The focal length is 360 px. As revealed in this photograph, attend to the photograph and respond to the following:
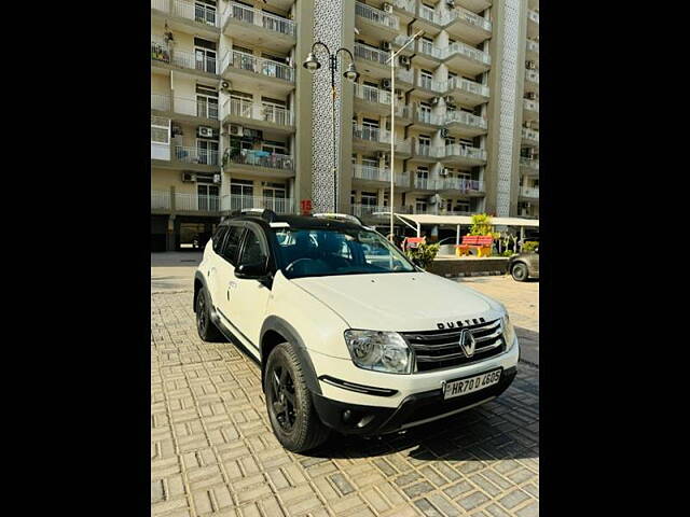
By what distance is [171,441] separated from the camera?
2.72 m

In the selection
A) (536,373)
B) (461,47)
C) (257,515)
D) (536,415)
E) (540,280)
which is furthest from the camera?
(461,47)

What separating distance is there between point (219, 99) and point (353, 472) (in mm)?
23401

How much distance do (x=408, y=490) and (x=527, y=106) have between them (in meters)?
37.9

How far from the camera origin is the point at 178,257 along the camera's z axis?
17797 mm

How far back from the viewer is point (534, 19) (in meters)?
32.9

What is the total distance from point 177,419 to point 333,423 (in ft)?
5.21

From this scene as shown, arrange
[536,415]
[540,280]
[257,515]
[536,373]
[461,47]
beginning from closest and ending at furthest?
[540,280], [257,515], [536,415], [536,373], [461,47]

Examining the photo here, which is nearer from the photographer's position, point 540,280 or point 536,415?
point 540,280

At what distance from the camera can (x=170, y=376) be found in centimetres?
387

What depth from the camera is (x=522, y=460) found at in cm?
257

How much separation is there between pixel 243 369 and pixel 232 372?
118mm

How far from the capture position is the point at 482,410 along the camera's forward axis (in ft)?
10.6

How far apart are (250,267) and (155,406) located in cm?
153

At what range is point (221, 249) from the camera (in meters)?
4.62

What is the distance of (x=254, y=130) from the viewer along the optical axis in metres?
22.3

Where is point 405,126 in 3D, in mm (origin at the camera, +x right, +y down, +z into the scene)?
(4646, -10074, 27812)

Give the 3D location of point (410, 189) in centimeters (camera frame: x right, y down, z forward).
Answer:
(494, -527, 2761)

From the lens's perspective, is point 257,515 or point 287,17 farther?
point 287,17

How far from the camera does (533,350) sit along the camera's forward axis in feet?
16.3

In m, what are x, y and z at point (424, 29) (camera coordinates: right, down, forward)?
(6.05, -17.48, 27.83)

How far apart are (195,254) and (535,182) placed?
33.1 m

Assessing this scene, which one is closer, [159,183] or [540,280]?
[540,280]
